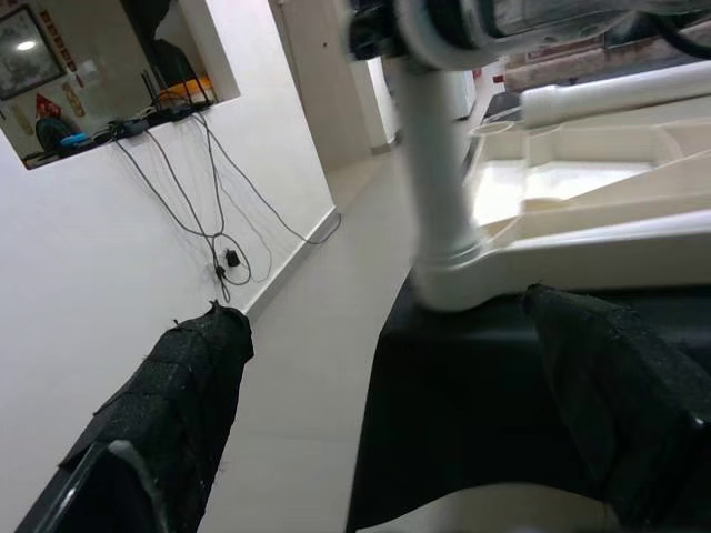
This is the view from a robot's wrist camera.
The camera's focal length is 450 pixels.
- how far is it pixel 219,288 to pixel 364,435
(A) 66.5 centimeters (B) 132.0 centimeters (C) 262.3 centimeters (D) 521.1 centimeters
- B
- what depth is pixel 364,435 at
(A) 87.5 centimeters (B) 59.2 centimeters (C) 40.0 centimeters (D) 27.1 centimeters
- D
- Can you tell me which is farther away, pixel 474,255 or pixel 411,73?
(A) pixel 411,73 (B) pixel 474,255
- B
